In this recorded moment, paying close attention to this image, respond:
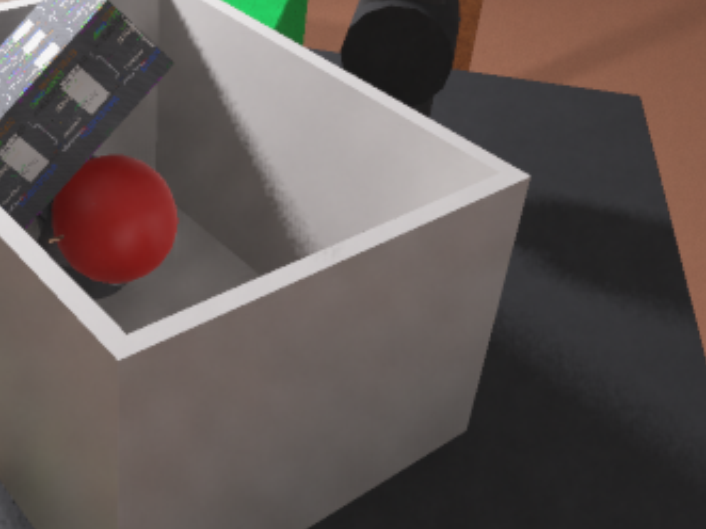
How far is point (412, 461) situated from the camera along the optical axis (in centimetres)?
75.4

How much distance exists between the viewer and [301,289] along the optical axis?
0.552 meters

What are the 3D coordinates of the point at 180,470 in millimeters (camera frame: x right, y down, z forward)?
(-93, 110, 560)

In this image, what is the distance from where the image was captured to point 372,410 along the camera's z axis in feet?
2.212

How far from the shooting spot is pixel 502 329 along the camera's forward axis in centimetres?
89.0

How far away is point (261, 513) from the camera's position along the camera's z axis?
644 mm

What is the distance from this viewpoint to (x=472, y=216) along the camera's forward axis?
0.636m

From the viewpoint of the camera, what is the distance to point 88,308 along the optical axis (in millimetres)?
505

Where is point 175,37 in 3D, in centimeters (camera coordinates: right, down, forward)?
(-15.1, -19.5, 87.3)

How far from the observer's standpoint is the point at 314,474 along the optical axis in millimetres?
665

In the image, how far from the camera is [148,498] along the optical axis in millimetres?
553
